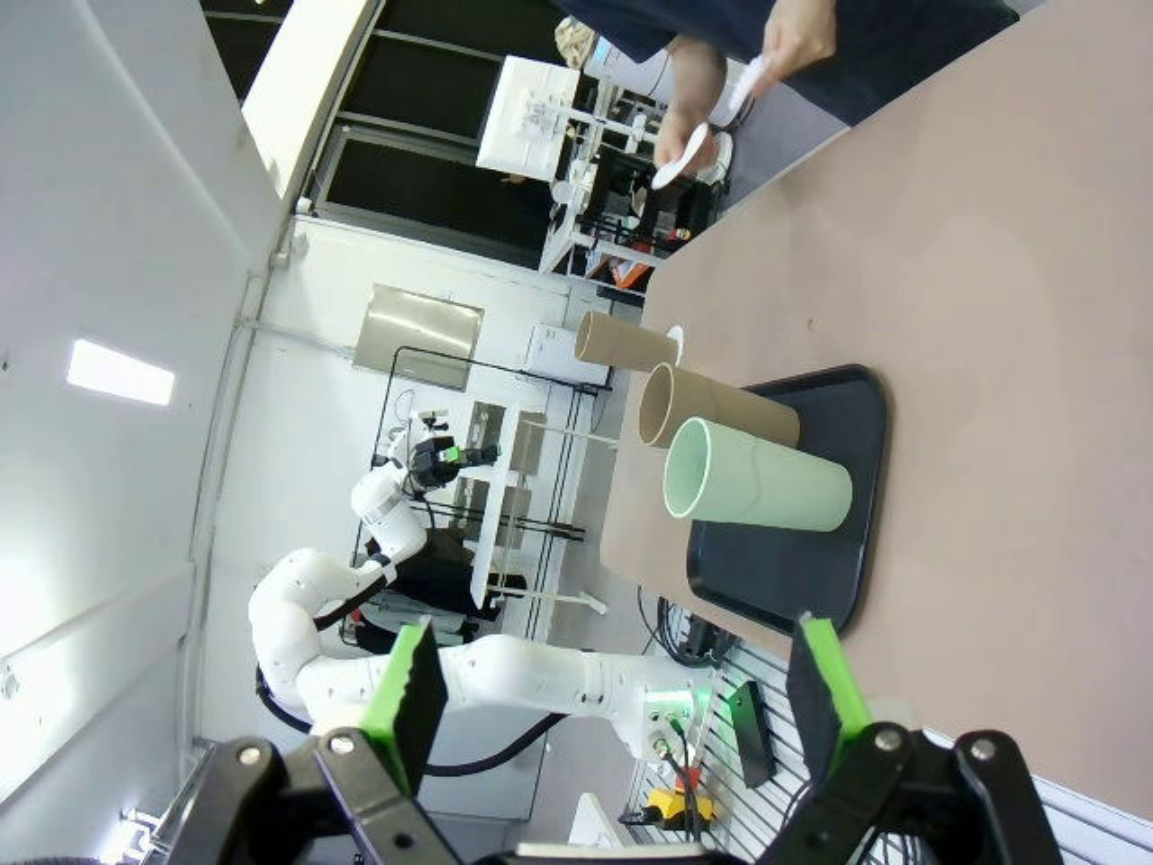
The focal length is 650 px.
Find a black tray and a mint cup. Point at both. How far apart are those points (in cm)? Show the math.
Black tray: pixel (770, 575), depth: about 66.6 cm
Mint cup: pixel (726, 476), depth: about 51.0 cm
Gap across the image: about 14.3 cm
Depth gap = 66.6 - 51.0 = 15.6 cm
Straight-line distance = sqrt(gap across the image^2 + depth gap^2) = sqrt(14.3^2 + 15.6^2) = 21.2 cm
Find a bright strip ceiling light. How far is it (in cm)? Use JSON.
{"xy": [98, 368], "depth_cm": 215.9}
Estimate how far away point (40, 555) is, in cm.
182.6
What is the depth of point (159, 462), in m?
2.98
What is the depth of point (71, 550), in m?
2.08
